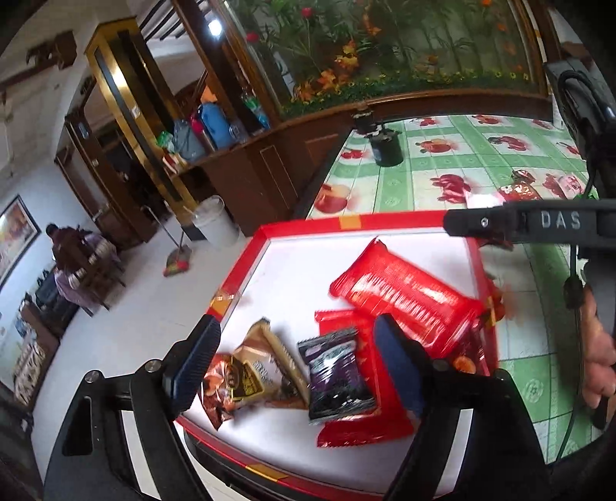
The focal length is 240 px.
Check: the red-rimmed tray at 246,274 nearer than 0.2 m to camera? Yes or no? No
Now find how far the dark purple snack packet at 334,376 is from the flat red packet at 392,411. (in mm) Best guess: 48 mm.
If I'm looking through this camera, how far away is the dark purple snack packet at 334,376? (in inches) Around 5.4 in.
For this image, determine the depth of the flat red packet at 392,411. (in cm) I'd say 11.8 cm.
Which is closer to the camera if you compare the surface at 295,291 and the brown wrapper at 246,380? Looks like the brown wrapper at 246,380.
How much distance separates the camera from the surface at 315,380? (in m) Its depth is about 0.143 m.
